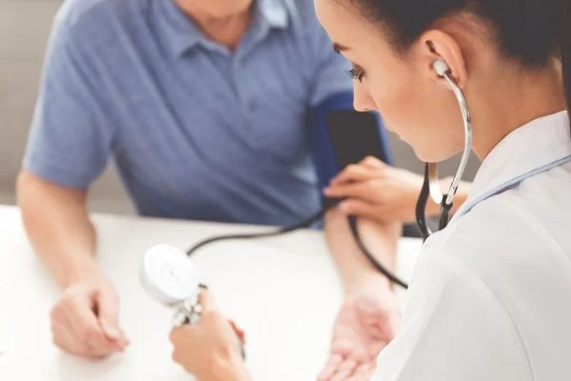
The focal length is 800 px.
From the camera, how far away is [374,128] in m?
1.07

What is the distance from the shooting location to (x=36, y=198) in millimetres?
1040

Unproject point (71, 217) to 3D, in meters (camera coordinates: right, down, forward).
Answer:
(-0.28, 0.04, 1.04)

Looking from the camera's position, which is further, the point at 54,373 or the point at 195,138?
the point at 195,138

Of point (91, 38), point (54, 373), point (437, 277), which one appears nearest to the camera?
point (437, 277)

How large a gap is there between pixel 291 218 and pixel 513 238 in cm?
73

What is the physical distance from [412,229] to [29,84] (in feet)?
3.24

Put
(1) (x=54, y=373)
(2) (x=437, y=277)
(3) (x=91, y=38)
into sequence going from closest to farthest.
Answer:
(2) (x=437, y=277) < (1) (x=54, y=373) < (3) (x=91, y=38)

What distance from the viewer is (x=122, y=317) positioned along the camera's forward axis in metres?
0.91

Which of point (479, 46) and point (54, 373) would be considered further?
point (54, 373)

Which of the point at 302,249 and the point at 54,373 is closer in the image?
the point at 54,373

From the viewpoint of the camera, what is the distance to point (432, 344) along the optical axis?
53 centimetres

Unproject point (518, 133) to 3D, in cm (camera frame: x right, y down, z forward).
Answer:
(16, -4, 55)

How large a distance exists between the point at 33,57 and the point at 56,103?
81 cm

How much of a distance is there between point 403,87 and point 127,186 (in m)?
0.68

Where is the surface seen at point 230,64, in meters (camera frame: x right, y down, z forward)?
(-0.07, -0.17, 1.06)

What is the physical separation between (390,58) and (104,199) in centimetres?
138

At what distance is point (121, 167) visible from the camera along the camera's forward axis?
3.76 ft

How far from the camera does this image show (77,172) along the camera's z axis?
1050 millimetres

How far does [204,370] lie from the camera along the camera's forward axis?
83cm

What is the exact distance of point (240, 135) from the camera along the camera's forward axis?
1.10 meters

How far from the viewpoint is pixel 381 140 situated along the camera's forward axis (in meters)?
1.09

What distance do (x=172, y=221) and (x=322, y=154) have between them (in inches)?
8.7
